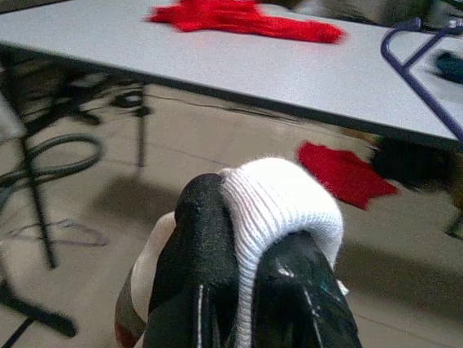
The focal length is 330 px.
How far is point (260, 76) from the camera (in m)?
0.53
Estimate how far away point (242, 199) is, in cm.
6.7
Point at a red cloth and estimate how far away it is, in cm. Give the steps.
Pixel: (224, 14)
Edge pixels: (154, 10), (327, 24)
Span in the image = sqrt((327 - 154)**2 + (24 - 10)**2) = 174 px
True span ~ 40.1 cm
Depth = focal length * true span / span in the image = 330 * 40.1 / 174 = 76.1 cm
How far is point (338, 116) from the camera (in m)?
0.44
